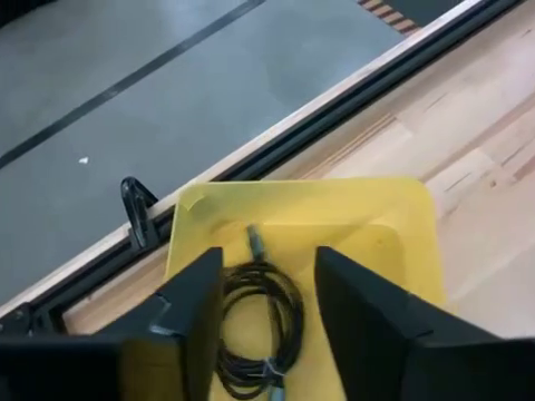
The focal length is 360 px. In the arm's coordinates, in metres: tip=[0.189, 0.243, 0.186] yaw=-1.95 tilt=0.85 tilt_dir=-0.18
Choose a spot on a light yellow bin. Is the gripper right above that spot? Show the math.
Light yellow bin: pixel (366, 216)
Where the gripper would land: (315, 343)
Offset right in the image ≈ 0.053 m
Offset up in the image ≈ 0.102 m
Image right, in the arm's axes = (cos(yaw), sin(yaw)) = (cos(-1.95), sin(-1.95)) = (-0.370, -0.929)
Image up, in the arm's axes = (-sin(yaw), cos(yaw)) = (0.929, -0.370)
Move = offset right × image right + offset up × image up = 0.053 × (-0.370, -0.929) + 0.102 × (0.929, -0.370) = (0.075, -0.087) m
New position = tip + move = (0.189, 0.243) + (0.075, -0.087) = (0.264, 0.156) m
Length of the move = √(0.075² + (-0.087)²) = 0.115 m
Lined up (within 0.02 m)? 0.115 ≥ 0.02, so no
